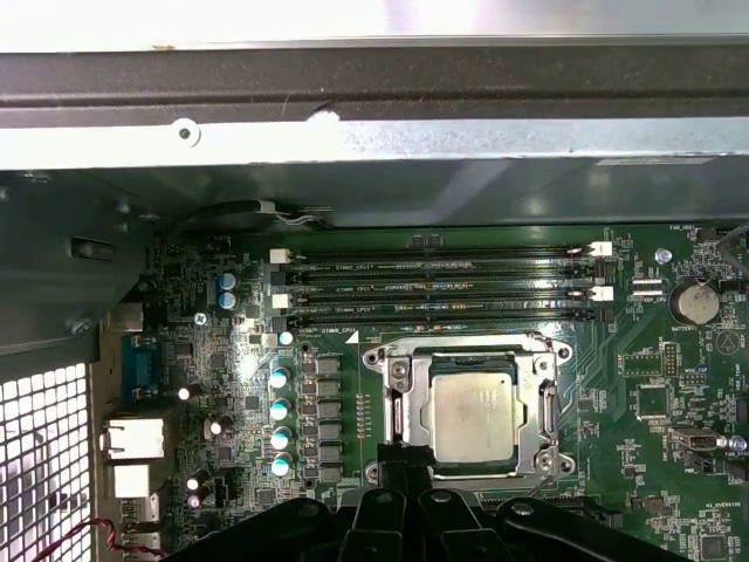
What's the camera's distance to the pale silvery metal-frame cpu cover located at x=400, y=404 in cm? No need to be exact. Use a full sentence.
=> The pale silvery metal-frame cpu cover located at x=400, y=404 has a depth from the camera of 22 centimetres.
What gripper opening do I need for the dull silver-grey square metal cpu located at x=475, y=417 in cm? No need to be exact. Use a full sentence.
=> The physical width of the dull silver-grey square metal cpu located at x=475, y=417 comes out to 4 centimetres.
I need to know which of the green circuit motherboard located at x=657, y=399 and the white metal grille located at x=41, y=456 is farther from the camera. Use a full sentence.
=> Comparing the white metal grille located at x=41, y=456 and the green circuit motherboard located at x=657, y=399, the more distant object is the green circuit motherboard.
